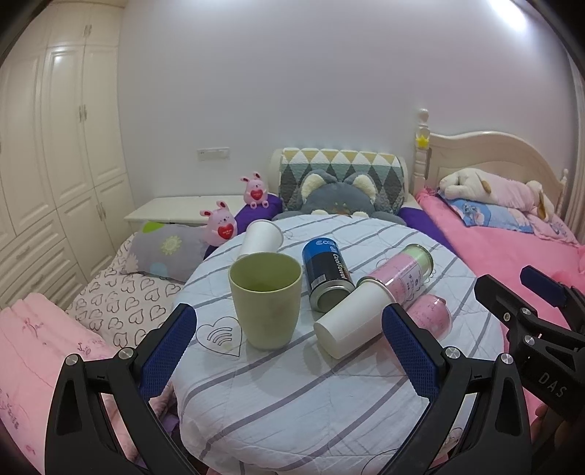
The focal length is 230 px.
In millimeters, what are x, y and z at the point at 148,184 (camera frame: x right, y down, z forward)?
(-1173, -471, 1590)

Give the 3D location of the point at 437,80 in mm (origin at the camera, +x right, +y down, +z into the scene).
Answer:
(871, -934, 839)

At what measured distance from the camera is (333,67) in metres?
0.96

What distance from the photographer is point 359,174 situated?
104.2 cm

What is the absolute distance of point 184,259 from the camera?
1.01 meters

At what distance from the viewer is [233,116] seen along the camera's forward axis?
1.22 m

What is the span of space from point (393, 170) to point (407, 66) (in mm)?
658

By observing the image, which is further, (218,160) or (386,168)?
(218,160)

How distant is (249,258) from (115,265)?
1.35 m

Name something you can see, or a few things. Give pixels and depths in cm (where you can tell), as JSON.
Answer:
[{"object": "wardrobe", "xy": [54, 146]}, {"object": "blue-black can", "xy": [325, 274], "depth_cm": 29.7}, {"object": "round striped table", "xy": [292, 395], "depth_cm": 20.1}, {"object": "white paper cup", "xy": [351, 322], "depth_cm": 22.8}, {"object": "green cup", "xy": [265, 299], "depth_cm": 20.5}]

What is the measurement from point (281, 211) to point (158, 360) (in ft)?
3.63

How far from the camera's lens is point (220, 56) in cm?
100.5

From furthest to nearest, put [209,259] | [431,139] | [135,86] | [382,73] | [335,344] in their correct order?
1. [135,86]
2. [431,139]
3. [382,73]
4. [209,259]
5. [335,344]

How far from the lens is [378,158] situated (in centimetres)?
111.5

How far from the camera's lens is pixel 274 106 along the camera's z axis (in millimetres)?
1148

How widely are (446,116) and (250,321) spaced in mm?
1469

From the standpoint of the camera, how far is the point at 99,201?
131.9 centimetres

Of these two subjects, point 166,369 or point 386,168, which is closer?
point 166,369
